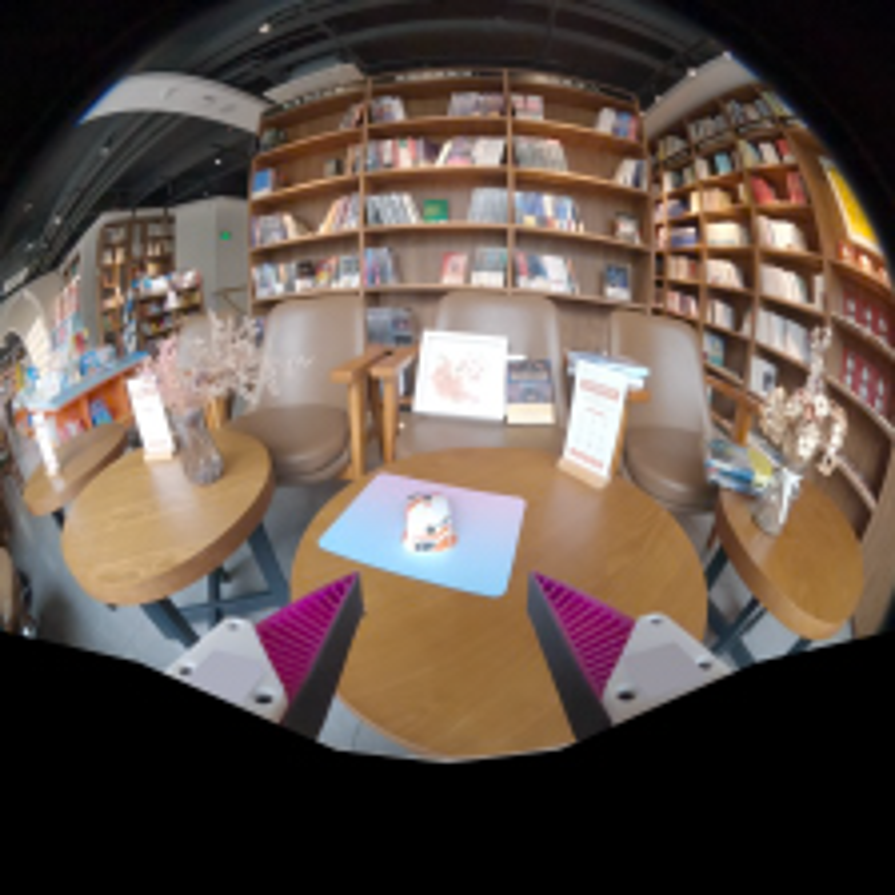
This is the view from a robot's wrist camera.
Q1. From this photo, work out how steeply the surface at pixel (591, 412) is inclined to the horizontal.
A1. around 89°

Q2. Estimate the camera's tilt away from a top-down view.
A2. around 62°

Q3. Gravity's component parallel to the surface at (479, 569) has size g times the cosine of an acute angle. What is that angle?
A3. around 89°

